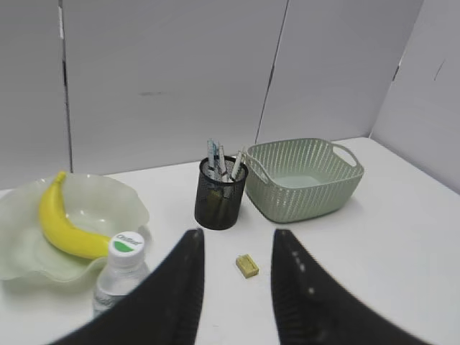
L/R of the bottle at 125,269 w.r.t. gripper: left
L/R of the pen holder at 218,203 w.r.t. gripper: left
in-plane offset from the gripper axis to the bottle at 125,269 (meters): 0.096 left, 0.126 down
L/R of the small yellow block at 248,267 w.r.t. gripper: right
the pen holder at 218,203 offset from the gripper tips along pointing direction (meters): 0.400
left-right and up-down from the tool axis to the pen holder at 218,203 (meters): 0.025 left, 0.191 down
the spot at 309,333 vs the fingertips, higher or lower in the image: lower
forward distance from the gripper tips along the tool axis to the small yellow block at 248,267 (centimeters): 32.6
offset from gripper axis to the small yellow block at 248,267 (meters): 0.021 right, 0.257 down
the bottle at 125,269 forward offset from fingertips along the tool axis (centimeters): 15.6
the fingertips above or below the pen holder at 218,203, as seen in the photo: below
